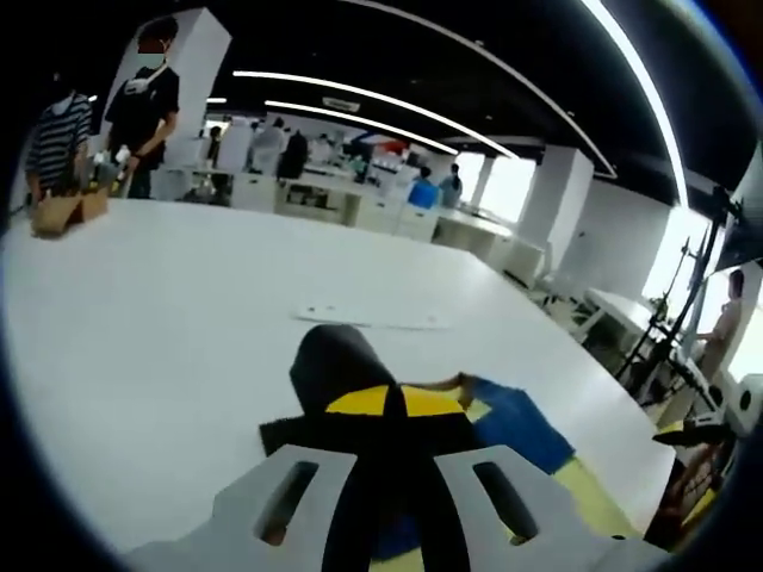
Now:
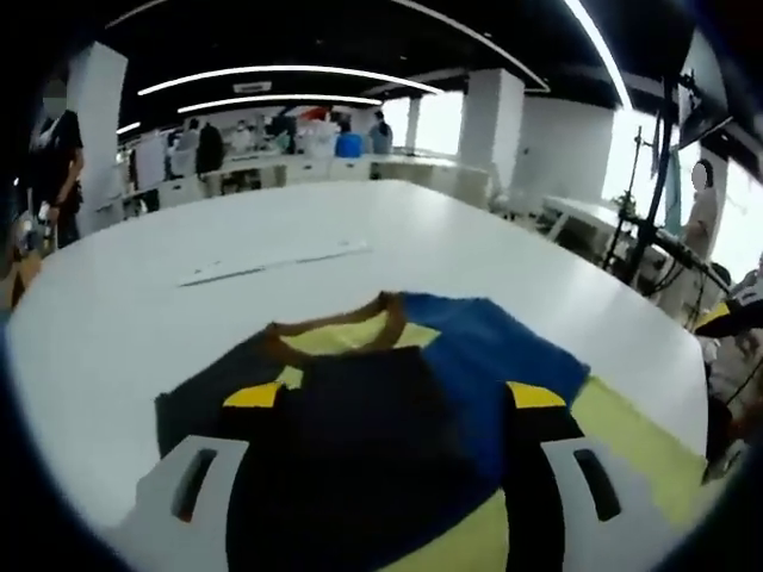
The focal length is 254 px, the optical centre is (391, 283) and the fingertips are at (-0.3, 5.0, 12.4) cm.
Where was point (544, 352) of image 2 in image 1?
[550, 434]
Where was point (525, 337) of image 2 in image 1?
[541, 423]
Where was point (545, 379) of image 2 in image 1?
[545, 451]
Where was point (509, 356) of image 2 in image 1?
[527, 433]
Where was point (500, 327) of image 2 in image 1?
[527, 412]
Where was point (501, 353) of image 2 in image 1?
[523, 430]
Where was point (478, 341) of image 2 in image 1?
[514, 419]
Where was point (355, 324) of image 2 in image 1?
[439, 392]
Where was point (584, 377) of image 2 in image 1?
[569, 455]
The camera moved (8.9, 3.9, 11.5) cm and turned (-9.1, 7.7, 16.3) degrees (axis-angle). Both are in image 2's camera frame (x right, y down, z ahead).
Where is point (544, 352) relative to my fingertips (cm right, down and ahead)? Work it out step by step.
Same point in image 1: (550, 434)
Lens distortion: too large to triangulate
Estimated depth ≈ 19.6 cm
Right of the camera ≈ 13.9 cm
Down from the camera ≈ 6.3 cm
Offset = (right, down, depth) - fingertips = (13.9, 6.3, 19.6) - (-0.3, 5.0, 12.4) = (14.2, 1.3, 7.2) cm
Between the fingers? no
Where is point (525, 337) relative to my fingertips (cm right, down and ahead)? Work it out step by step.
Same point in image 1: (541, 423)
Lens distortion: too large to triangulate
Estimated depth ≈ 21.5 cm
Right of the camera ≈ 12.7 cm
Down from the camera ≈ 5.2 cm
Offset = (right, down, depth) - fingertips = (12.7, 5.2, 21.5) - (-0.3, 5.0, 12.4) = (13.0, 0.2, 9.1) cm
Between the fingers? no
